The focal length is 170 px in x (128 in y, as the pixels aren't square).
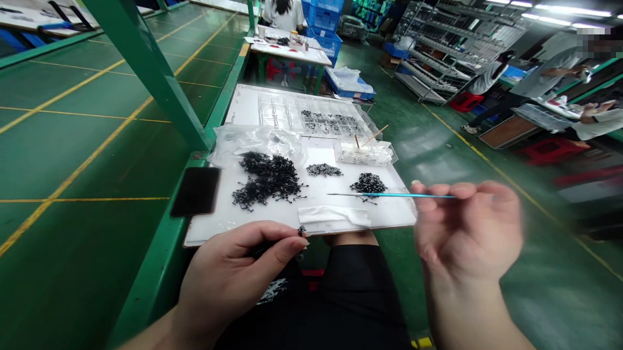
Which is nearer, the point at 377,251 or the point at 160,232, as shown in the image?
the point at 160,232

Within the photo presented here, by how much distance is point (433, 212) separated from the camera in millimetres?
184

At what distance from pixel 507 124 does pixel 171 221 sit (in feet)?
13.649

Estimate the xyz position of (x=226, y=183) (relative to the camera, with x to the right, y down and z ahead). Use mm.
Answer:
(-213, 29, 433)

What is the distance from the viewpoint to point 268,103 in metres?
0.752

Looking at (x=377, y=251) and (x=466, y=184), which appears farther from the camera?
(x=377, y=251)

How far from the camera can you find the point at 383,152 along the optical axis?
1.925 feet

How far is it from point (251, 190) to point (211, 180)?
0.101m

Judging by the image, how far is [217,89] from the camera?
76.8 centimetres

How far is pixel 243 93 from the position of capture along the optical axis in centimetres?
78.1

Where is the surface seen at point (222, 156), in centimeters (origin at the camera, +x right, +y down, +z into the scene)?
(-23.7, -6.6, 46.8)

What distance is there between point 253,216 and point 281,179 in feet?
0.463

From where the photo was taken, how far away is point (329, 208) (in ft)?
1.414

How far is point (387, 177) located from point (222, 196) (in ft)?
1.654

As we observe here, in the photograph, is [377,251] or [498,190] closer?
[498,190]

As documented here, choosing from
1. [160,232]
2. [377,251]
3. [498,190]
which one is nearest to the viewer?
[498,190]

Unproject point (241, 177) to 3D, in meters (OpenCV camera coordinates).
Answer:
(-0.183, 0.010, 0.450)

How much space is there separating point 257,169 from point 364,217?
33.8 centimetres

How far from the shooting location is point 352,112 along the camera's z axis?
85.8cm

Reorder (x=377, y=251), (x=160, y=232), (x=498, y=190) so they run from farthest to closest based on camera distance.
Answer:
(x=377, y=251), (x=160, y=232), (x=498, y=190)

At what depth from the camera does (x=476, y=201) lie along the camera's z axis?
0.147m

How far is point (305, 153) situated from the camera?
0.572m

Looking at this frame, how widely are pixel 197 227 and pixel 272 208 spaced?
0.158 metres
